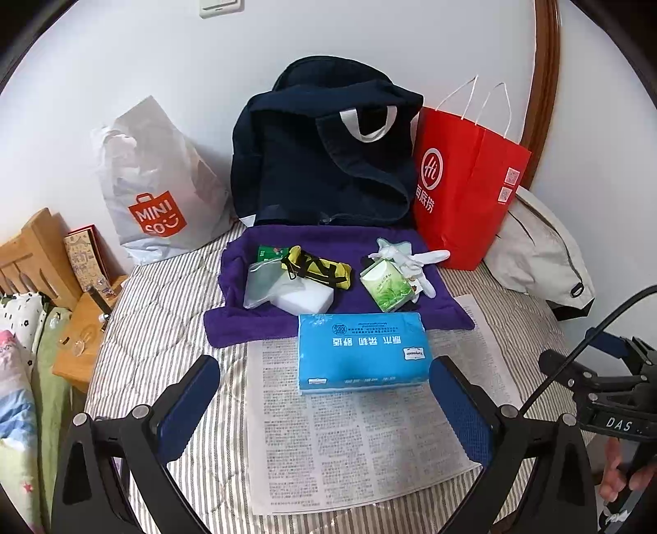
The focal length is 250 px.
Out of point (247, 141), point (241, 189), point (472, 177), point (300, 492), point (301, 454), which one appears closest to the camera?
point (300, 492)

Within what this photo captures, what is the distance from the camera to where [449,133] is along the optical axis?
13.58 inches

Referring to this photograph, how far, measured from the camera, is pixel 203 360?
9.6 cm

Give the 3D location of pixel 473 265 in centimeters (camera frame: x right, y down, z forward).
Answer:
(30.4, -4.1, 45.2)

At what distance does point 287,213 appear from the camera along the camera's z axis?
17.33 inches

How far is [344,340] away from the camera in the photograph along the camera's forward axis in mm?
276

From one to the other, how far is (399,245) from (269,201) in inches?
10.50

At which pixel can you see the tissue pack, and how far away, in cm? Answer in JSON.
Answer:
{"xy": [364, 353], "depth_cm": 26.6}

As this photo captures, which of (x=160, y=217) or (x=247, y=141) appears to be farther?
(x=247, y=141)

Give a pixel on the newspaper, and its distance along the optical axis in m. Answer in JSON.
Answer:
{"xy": [361, 447], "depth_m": 0.242}

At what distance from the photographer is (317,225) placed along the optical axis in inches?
18.64

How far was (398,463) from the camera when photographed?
0.740 feet

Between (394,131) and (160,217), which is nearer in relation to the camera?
(160,217)

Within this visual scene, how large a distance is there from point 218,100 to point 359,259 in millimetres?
446

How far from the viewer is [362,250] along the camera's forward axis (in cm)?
47.0

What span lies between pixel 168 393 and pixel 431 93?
25.62 inches

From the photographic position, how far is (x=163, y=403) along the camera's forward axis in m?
0.07

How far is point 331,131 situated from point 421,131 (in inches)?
9.04

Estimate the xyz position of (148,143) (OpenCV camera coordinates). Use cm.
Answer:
(-24.7, -20.0, 24.7)
